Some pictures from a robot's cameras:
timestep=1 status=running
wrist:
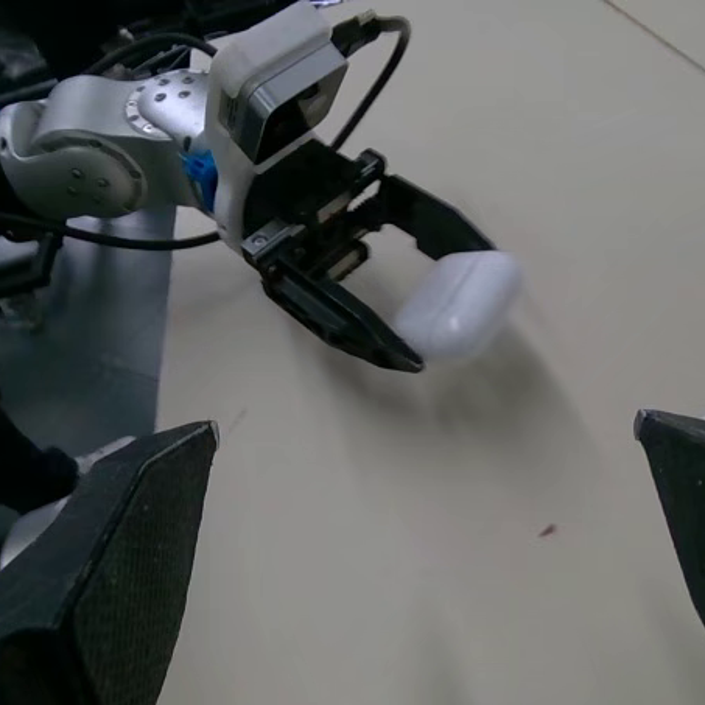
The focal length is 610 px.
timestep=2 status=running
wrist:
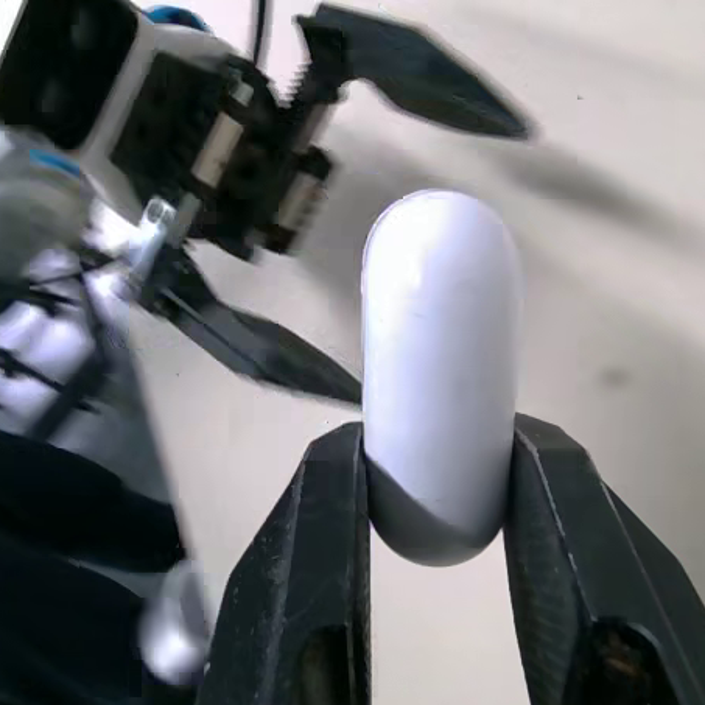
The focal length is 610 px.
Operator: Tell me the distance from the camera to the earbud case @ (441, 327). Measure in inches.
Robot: 3.0 inches
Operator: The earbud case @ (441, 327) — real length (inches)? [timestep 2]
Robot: 2.0 inches
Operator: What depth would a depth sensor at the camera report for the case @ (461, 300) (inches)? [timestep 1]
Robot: 9.3 inches
